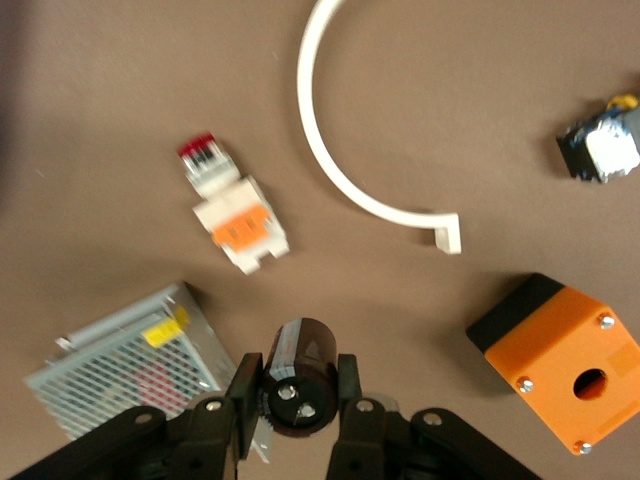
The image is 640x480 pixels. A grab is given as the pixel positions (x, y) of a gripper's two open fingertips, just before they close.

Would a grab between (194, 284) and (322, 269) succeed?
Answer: No

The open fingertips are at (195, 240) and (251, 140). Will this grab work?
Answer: Yes

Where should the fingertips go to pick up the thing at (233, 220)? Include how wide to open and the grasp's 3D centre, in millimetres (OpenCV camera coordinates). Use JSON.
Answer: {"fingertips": [[192, 222], [276, 176]], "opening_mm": 60, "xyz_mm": [-55, -28, 240]}

